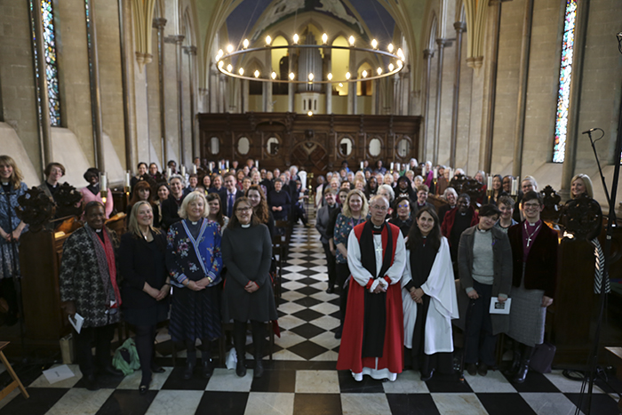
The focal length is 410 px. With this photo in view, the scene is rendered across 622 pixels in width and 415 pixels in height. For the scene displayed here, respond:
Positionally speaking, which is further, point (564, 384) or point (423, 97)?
point (423, 97)

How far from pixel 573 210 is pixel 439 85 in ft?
48.7

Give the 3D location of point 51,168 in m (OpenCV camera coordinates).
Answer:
(-3.37, -0.51, 5.30)

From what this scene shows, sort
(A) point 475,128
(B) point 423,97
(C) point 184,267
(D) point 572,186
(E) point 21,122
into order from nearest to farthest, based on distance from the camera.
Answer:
(C) point 184,267
(D) point 572,186
(E) point 21,122
(A) point 475,128
(B) point 423,97

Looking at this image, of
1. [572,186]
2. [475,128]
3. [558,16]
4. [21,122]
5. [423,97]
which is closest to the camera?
[572,186]

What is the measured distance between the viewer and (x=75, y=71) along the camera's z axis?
9.07 m

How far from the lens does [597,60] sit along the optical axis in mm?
7086

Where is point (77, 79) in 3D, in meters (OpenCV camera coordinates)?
(-5.19, -2.85, 9.12)

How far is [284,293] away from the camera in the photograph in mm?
6109

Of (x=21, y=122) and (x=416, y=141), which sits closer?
(x=21, y=122)

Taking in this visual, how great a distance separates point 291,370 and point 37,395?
2.18 meters

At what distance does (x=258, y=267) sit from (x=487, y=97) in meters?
9.54

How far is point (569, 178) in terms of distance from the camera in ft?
24.9

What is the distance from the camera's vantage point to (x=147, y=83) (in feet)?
47.2

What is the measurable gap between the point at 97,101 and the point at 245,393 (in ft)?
27.3

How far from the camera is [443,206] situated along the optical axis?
6367mm

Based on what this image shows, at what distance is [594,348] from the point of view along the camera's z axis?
2.69 meters

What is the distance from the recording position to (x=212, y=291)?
148 inches

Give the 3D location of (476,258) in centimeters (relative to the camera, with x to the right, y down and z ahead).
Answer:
(154, 47, 381)

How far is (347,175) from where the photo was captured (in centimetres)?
1231

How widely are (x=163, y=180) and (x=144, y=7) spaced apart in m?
7.99

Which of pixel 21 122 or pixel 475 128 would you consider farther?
pixel 475 128

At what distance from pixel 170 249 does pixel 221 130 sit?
56.9ft
